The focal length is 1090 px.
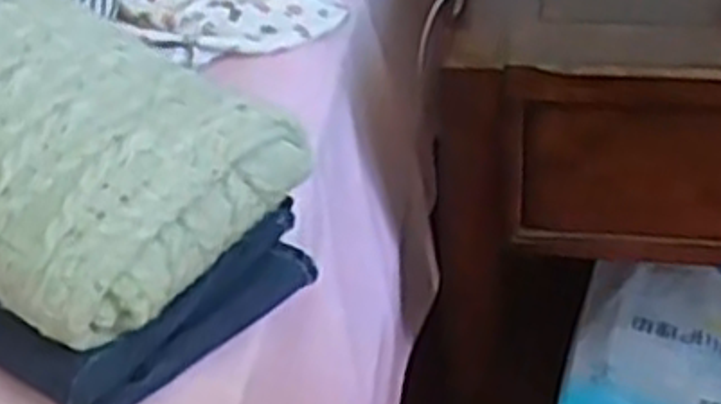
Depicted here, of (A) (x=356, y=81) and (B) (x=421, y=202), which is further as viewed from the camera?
(B) (x=421, y=202)

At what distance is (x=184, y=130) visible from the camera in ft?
1.93

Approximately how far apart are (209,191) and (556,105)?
0.31 metres

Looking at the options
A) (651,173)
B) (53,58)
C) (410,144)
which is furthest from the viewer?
(410,144)

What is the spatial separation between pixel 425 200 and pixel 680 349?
0.33m

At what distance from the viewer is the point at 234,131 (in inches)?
23.37

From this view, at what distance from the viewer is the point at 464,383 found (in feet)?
3.56

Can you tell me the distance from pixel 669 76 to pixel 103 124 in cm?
39.3

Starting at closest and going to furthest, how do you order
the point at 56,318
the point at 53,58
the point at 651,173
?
the point at 56,318, the point at 53,58, the point at 651,173

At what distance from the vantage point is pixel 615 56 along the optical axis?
778 millimetres

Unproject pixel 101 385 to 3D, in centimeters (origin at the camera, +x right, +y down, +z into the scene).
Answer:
(-13.4, 9.5, 56.8)

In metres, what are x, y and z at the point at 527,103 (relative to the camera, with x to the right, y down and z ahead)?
(0.122, -0.072, 0.793)

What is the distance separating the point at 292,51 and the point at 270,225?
0.713 feet

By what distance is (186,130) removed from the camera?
589mm

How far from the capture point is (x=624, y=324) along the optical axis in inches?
45.53

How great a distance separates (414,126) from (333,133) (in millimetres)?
163

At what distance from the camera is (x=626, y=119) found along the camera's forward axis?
0.79m

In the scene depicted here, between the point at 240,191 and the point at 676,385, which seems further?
the point at 676,385

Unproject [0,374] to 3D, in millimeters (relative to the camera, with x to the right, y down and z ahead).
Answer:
(-196, 94, 599)

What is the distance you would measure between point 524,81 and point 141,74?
0.948 ft

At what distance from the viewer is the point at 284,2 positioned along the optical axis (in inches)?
34.71

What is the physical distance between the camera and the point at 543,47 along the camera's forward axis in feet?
2.67

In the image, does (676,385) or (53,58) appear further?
(676,385)
